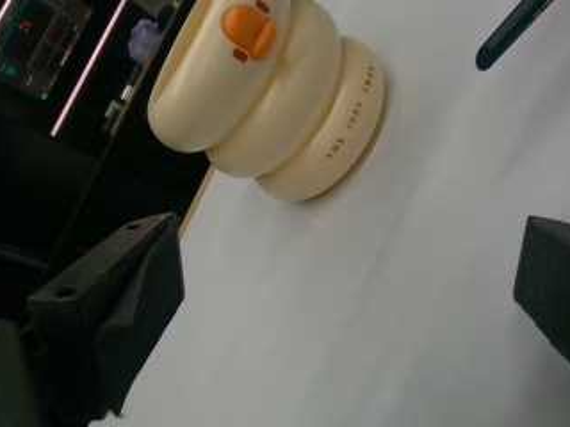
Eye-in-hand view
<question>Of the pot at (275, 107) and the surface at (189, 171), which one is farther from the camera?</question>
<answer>The surface at (189, 171) is the more distant one.</answer>
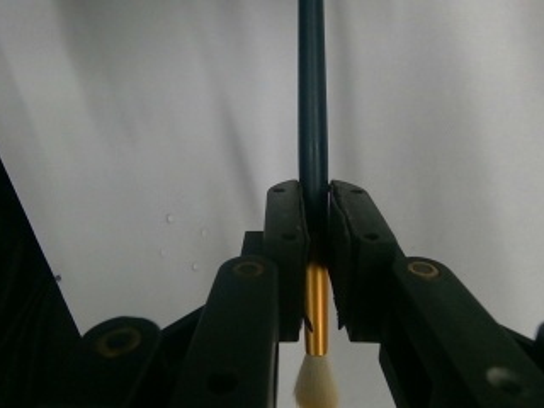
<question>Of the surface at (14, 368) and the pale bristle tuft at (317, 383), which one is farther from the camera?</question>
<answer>The surface at (14, 368) is the more distant one.</answer>
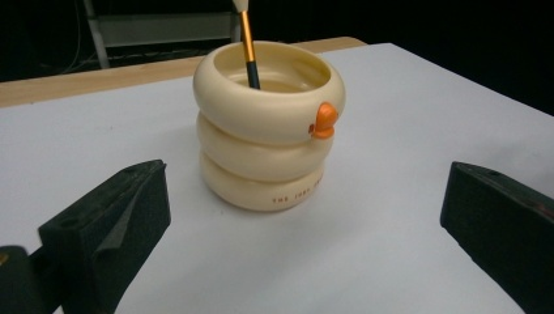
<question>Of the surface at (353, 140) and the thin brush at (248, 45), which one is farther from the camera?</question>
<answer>The surface at (353, 140) is the more distant one.</answer>
